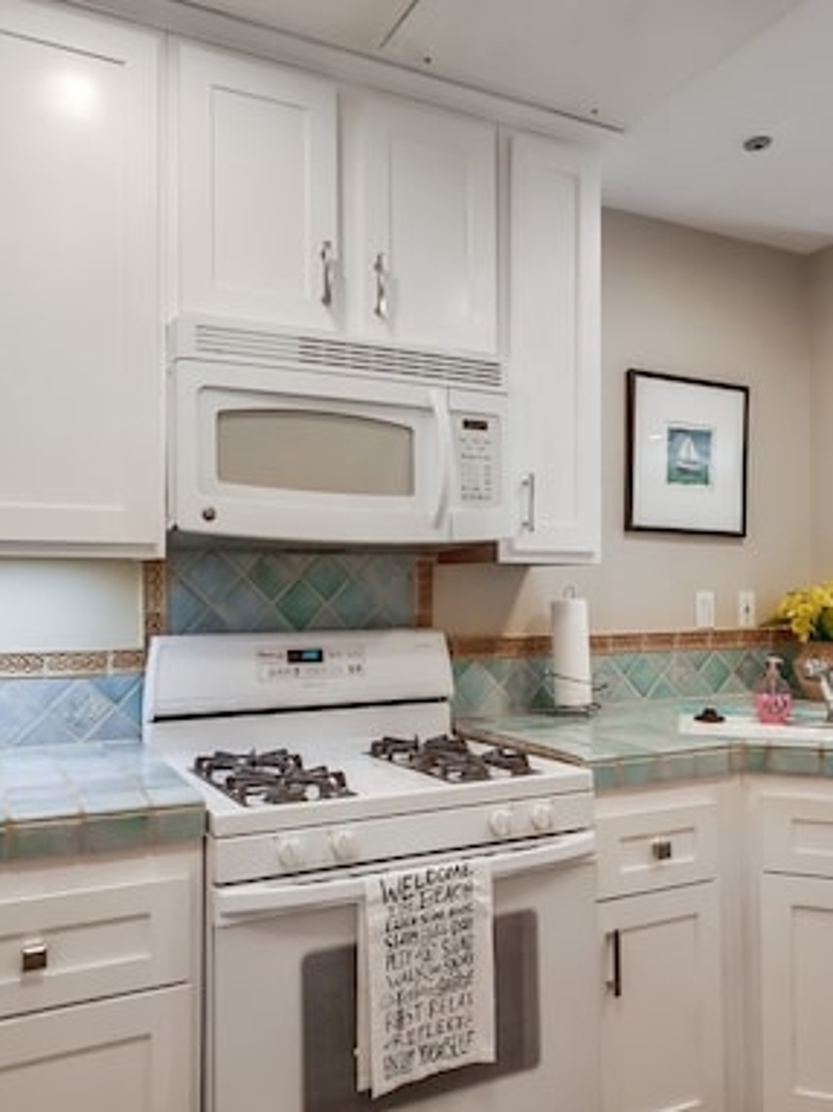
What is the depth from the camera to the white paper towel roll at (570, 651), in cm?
232.2
